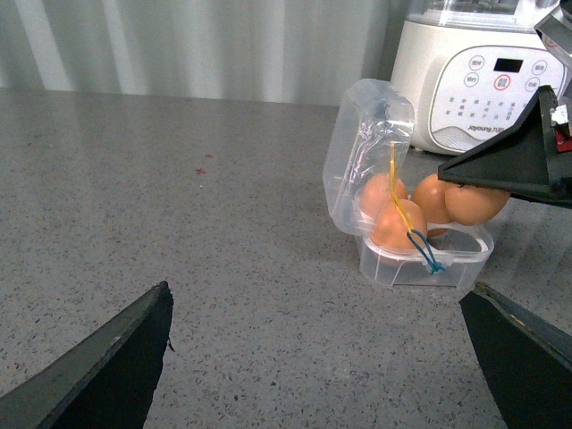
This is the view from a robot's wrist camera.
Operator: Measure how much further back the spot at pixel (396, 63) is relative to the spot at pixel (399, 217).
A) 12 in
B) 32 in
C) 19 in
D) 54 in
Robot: A
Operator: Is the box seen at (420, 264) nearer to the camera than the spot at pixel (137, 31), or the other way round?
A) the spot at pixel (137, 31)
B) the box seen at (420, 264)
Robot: B
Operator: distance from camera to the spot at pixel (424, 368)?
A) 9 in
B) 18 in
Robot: A
